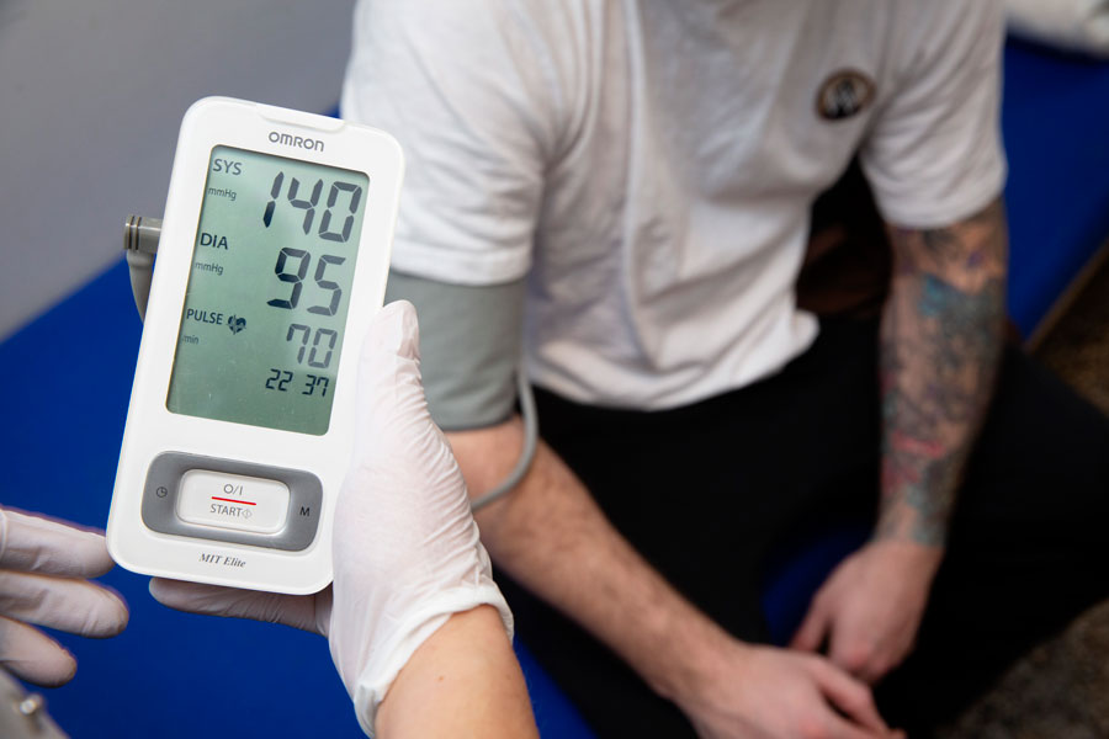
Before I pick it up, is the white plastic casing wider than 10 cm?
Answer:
no
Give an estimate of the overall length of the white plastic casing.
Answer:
16.2 cm
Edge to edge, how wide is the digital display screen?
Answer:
5.6 cm
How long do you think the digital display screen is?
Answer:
9.2 cm
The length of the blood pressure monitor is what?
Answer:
16.3 cm
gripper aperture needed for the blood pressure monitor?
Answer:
7.3 cm
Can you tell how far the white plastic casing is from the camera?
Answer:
46.1 cm
